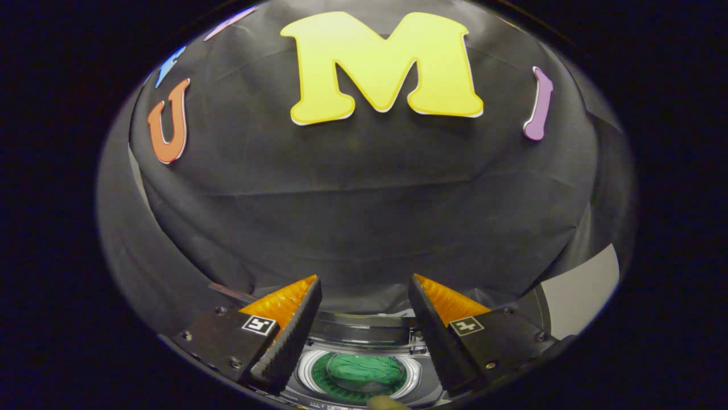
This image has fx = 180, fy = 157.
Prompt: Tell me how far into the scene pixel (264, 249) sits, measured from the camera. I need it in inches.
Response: 21.5 in

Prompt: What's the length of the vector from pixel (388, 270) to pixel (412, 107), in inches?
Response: 23.3 in

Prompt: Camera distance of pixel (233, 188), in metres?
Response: 0.375 m

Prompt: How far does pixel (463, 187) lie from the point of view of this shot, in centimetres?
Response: 40.3 cm

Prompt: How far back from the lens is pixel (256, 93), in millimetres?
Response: 241 mm

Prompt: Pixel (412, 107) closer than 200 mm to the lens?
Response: No

